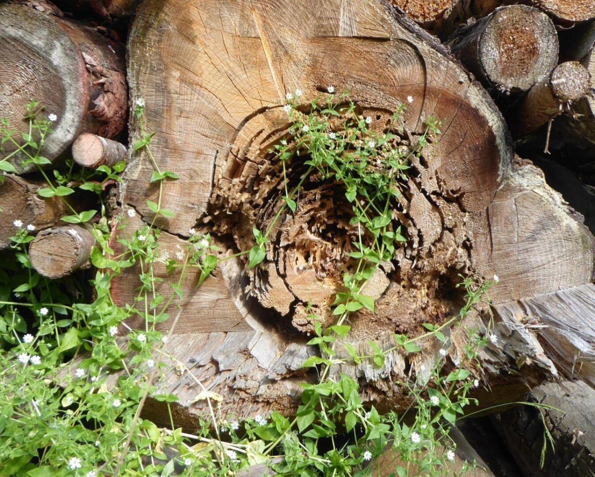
width (the rotted wood core @ x=333, y=236): 34.0cm
the rotted wood core @ x=333, y=236 distance from lens: 80.6cm
